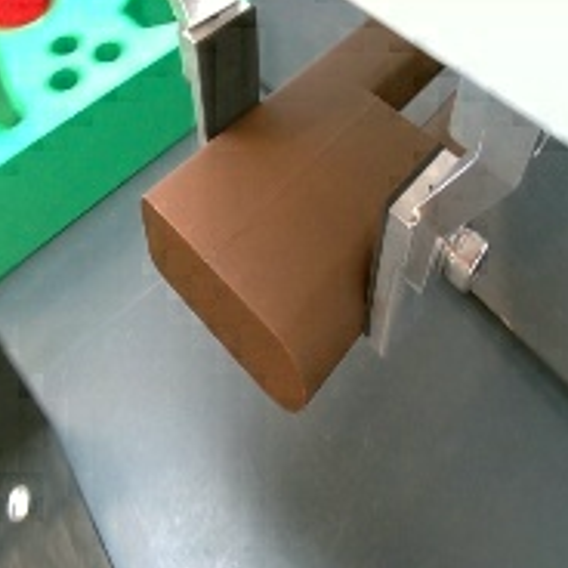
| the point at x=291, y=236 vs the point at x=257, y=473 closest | point at x=291, y=236 |
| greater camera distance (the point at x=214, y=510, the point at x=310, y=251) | point at x=214, y=510 |
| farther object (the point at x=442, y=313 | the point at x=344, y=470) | point at x=442, y=313 |
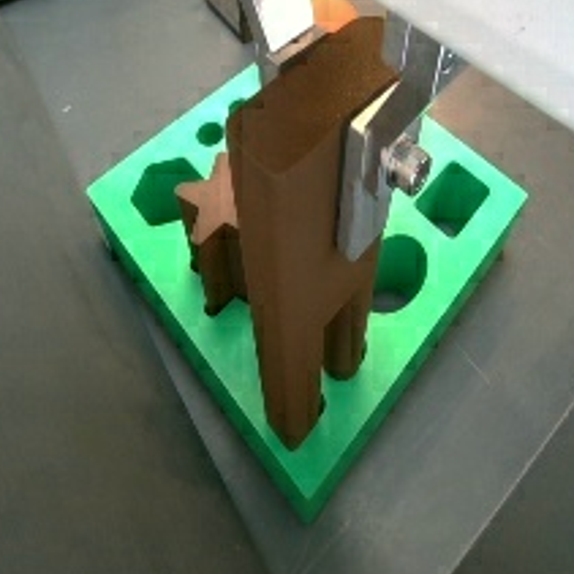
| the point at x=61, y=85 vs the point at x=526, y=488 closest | point at x=526, y=488 |
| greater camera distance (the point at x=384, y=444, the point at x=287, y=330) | point at x=384, y=444 |
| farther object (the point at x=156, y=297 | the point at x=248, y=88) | point at x=248, y=88 |
